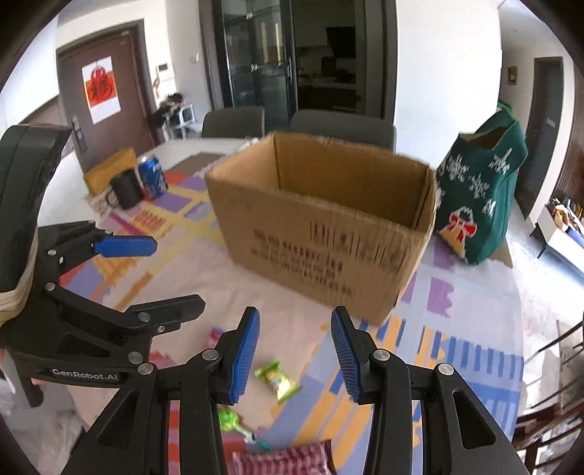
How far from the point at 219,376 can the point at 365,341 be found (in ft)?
0.20

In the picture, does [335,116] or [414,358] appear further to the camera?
[335,116]

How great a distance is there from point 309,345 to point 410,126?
130.2 cm

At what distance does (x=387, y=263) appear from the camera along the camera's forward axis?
166 mm

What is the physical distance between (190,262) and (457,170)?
43.1cm

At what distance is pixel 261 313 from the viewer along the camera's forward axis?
26.8 cm

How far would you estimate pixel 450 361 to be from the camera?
0.20 meters

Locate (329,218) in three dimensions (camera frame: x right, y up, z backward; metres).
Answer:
(0.026, 0.025, -0.168)

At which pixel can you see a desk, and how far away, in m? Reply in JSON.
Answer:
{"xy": [456, 329], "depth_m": 0.224}

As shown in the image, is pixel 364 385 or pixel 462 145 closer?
pixel 364 385

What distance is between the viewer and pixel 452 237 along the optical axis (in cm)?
28.9

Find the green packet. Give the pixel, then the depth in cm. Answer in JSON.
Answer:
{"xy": [278, 378], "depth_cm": 19.7}

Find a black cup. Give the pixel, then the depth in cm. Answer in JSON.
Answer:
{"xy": [126, 190], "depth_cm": 45.5}

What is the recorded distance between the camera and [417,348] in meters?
0.22

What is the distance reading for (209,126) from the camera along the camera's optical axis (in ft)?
2.98

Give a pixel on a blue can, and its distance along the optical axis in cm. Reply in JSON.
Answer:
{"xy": [152, 176], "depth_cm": 45.8}

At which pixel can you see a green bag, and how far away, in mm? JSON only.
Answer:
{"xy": [481, 197], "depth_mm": 230}

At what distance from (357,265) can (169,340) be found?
243 millimetres

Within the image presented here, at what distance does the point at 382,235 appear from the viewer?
15.2 cm

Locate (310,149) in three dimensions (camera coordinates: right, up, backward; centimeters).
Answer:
(2.1, 14.1, -28.9)

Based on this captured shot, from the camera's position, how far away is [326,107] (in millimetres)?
2867

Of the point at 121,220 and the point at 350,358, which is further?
the point at 121,220
